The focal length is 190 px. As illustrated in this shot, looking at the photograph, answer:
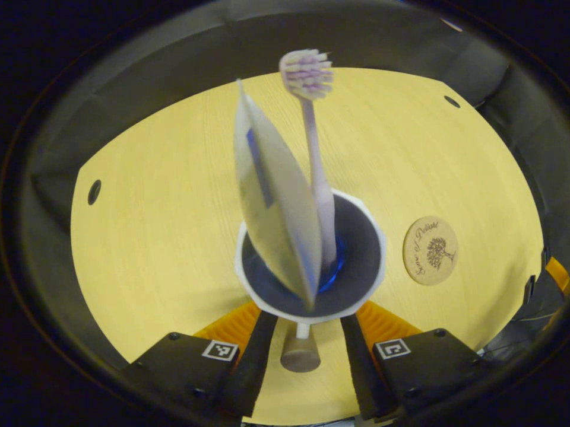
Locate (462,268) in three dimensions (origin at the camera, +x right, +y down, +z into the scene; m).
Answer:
(0.303, 0.111, 0.200)

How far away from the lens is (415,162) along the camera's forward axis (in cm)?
25.5

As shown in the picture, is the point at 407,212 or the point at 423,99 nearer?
the point at 407,212

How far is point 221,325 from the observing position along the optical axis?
0.086 metres

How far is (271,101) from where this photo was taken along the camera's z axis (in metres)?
0.310

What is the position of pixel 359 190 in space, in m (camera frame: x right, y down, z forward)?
(0.103, -0.038, 0.246)

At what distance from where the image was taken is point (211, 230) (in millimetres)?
243

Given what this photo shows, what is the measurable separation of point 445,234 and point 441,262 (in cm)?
5.2

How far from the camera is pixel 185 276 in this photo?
22.7cm

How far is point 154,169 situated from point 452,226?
21.57 inches

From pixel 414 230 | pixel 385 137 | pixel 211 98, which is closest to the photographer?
pixel 414 230

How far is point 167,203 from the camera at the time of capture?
0.857 feet

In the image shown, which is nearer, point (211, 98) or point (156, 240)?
point (156, 240)

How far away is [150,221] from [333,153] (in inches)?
12.62

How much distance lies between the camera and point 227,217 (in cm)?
24.6

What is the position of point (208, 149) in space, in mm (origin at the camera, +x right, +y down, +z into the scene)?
(-132, -123, 284)

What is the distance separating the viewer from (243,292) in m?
0.218

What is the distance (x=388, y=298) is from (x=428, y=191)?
0.663 feet

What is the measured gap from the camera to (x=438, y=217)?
8.86 inches

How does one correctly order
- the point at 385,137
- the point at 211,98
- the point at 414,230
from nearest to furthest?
the point at 414,230
the point at 385,137
the point at 211,98

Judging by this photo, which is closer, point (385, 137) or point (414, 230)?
point (414, 230)

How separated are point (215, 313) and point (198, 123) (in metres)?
0.375

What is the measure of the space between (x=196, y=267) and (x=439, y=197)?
397 mm
